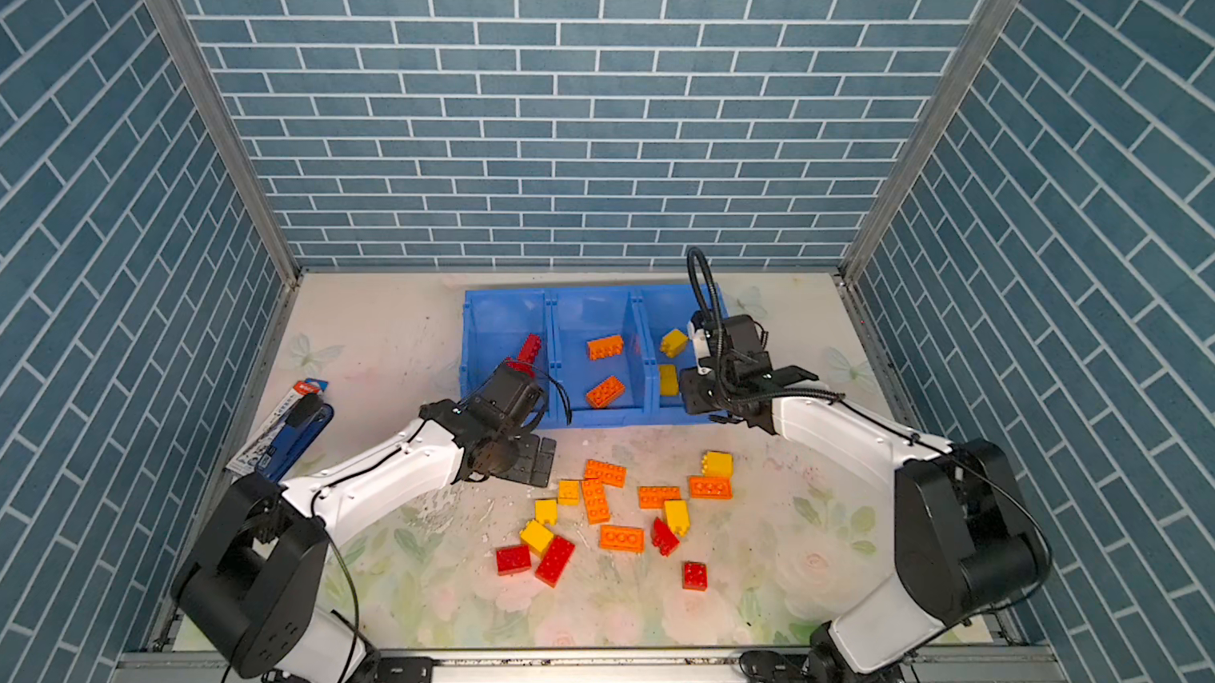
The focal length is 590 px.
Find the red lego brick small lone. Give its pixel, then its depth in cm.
(693, 576), 83.6 cm
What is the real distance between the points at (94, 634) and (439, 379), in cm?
57.4
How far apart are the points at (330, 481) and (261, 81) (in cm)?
75.4
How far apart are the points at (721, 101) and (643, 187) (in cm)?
20.5
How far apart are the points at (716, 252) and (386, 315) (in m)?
0.697
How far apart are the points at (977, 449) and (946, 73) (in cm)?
73.3
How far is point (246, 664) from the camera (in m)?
0.436
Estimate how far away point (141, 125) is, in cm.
82.5
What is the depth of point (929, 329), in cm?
103.8
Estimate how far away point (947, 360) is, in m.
0.991
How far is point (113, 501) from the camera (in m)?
0.766
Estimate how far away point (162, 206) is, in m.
0.867
